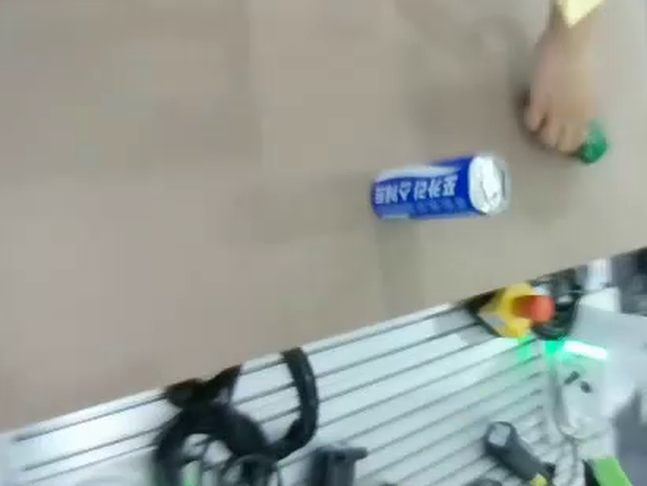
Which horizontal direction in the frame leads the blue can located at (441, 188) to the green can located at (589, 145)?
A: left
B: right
B: right
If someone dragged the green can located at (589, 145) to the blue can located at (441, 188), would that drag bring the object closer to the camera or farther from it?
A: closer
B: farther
A: closer
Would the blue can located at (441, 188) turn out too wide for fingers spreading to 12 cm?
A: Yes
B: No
B: No
